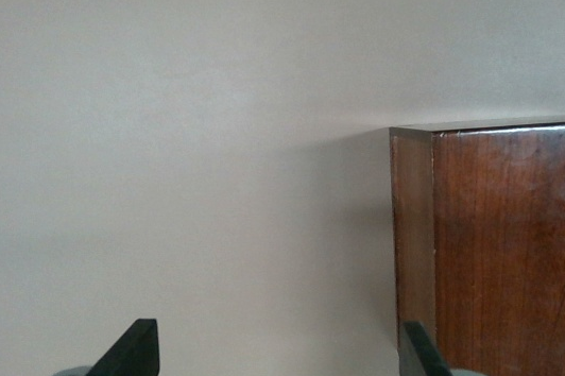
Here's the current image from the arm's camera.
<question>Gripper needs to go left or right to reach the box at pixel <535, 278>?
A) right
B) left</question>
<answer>A) right</answer>
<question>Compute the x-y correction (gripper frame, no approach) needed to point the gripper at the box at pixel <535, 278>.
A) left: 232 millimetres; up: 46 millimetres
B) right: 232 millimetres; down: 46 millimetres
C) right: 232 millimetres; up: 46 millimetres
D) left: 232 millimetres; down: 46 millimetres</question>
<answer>B) right: 232 millimetres; down: 46 millimetres</answer>
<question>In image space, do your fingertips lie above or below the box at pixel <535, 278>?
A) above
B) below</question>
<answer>B) below</answer>
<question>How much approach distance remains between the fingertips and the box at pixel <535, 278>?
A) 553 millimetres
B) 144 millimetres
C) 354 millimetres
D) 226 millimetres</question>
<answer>D) 226 millimetres</answer>
